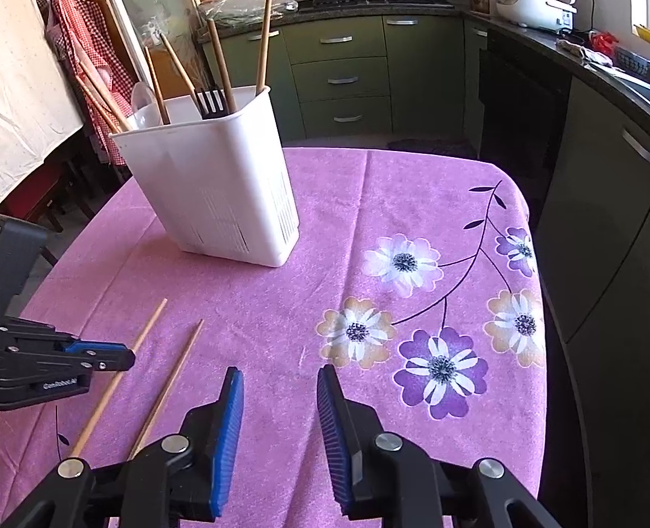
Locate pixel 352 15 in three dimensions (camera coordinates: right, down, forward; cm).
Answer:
(17.0, -114.6, 129.4)

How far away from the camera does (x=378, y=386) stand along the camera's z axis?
233mm

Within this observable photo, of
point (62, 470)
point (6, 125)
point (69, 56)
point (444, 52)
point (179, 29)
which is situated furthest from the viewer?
point (444, 52)

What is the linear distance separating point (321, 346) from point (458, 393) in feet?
0.36

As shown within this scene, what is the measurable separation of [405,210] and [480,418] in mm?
221

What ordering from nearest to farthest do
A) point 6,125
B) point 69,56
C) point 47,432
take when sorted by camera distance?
point 47,432, point 6,125, point 69,56

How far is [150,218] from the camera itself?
417 millimetres

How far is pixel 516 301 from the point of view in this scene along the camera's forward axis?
0.27 m

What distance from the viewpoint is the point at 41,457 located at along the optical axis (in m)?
0.20

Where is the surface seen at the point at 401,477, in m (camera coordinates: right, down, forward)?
(0.019, 0.046, 0.064)

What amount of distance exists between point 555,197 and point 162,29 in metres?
1.56

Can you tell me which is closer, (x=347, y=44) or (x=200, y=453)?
(x=200, y=453)

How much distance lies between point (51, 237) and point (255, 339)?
91.11 inches

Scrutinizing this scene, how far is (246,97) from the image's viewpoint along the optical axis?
24.7 centimetres

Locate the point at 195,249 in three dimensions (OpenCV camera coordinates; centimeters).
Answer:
(-13.4, -1.6, 34.3)

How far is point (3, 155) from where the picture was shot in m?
0.66

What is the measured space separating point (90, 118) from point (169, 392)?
4.086 ft

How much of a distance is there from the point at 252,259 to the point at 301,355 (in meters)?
0.11

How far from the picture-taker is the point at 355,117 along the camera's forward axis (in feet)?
5.63

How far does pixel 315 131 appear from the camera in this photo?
178.3 cm

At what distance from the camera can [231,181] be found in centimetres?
24.7

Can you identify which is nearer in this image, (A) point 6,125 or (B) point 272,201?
(B) point 272,201

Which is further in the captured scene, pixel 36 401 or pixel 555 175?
pixel 555 175
